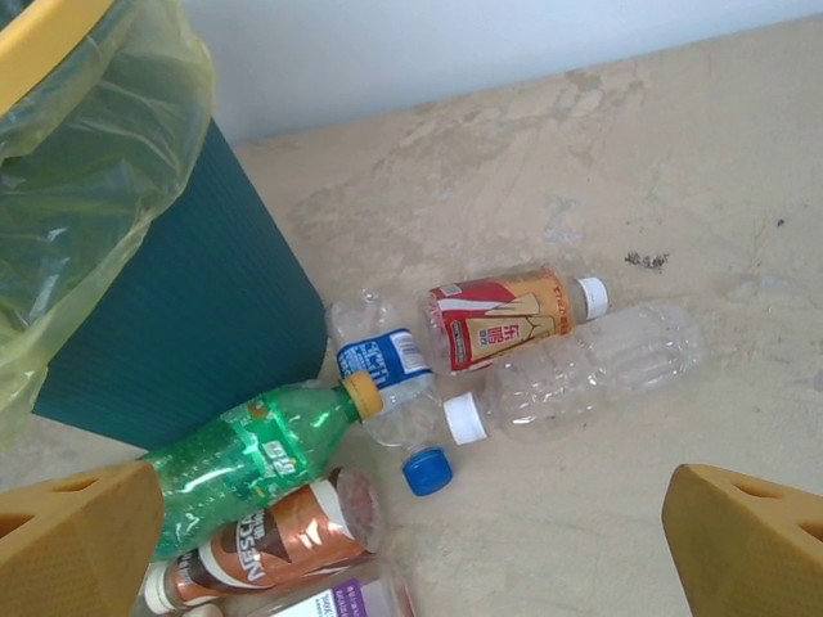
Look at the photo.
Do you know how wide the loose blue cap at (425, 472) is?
3.0 cm.
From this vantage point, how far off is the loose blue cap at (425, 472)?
32.7 cm.
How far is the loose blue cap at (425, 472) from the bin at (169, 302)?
18.6 cm.
